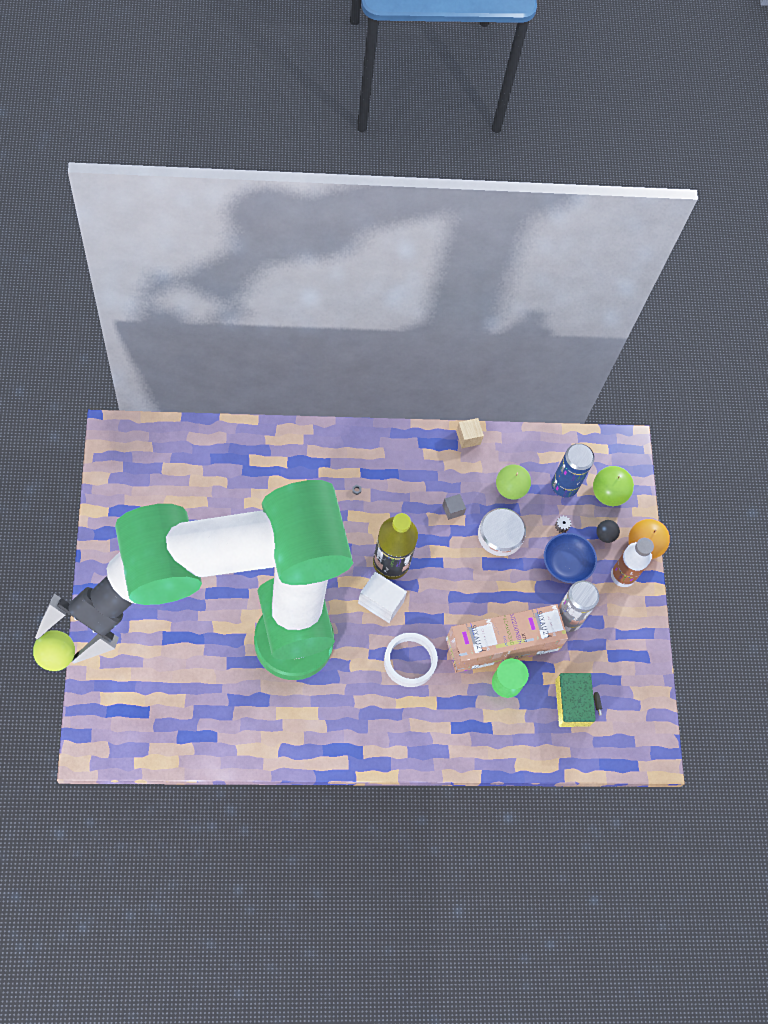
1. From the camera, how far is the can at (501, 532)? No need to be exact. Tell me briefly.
Approximately 2.4 m.
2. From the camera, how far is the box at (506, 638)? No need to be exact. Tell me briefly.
Approximately 2.3 m.
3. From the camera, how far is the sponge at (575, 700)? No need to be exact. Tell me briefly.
Approximately 2.3 m.
